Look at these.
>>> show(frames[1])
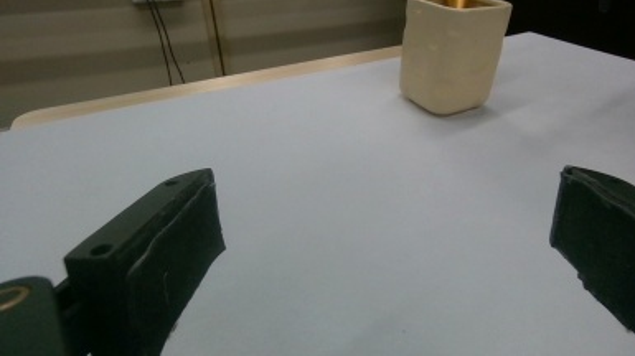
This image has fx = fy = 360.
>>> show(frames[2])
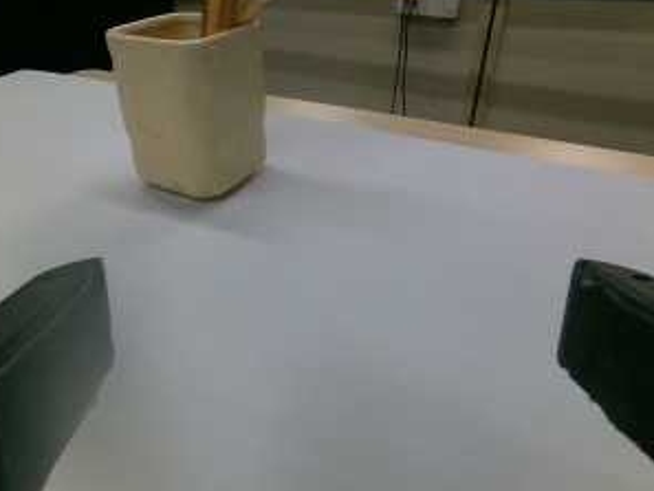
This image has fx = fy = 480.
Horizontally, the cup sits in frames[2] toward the left.
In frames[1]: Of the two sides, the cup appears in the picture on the right.
